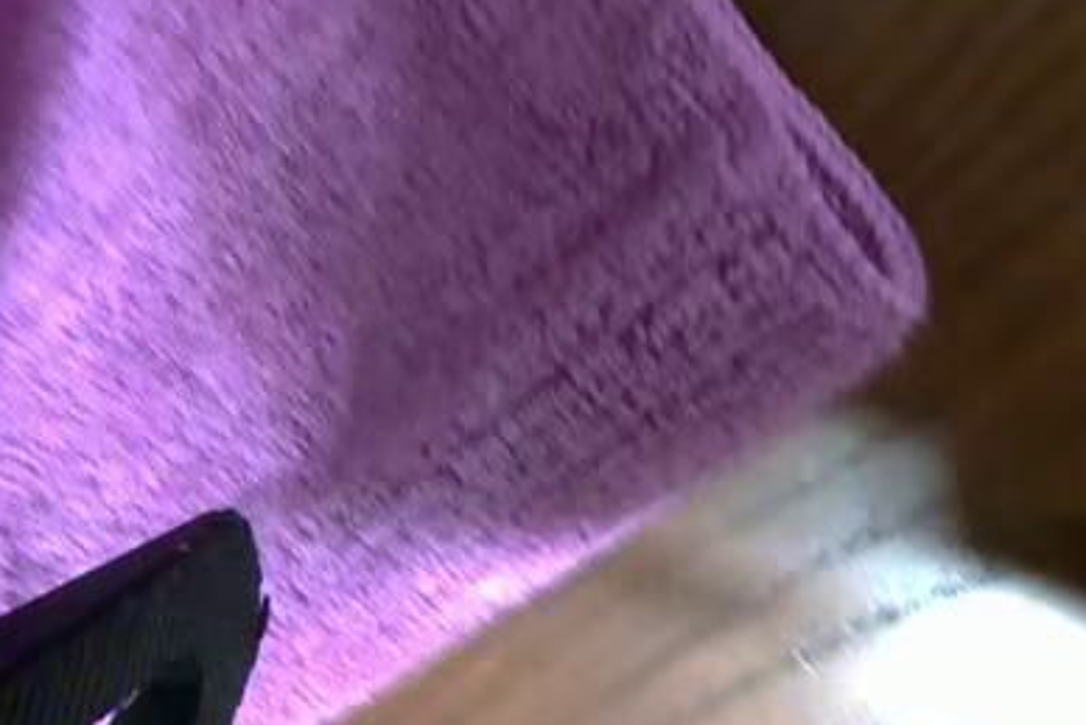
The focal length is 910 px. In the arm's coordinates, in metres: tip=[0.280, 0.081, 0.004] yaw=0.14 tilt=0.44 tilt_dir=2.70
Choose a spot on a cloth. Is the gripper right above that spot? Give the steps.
Cloth: pixel (342, 222)
Going straight down, the gripper lands at: (735, 520)
Gap right in the picture ≈ -0.055 m
Gap up in the picture ≈ 0.035 m
Picture right, in the arm's axes = (cos(yaw), sin(yaw)) = (cos(0.14), sin(0.14)) = (0.990, 0.140)
Picture up, in the arm's axes = (-sin(yaw), cos(yaw)) = (-0.140, 0.990)
Move = gap right · picture right + gap up · picture up = -0.055 · (0.990, 0.140) + 0.035 · (-0.140, 0.990) = (-0.059, 0.027) m
New position = tip + move = (0.280, 0.081) + (-0.059, 0.027) = (0.221, 0.108) m
Length of the move = √((-0.059)² + 0.027²) = 0.065 m
Lined up (within 0.02 m)? 0.065 ≥ 0.02, so no
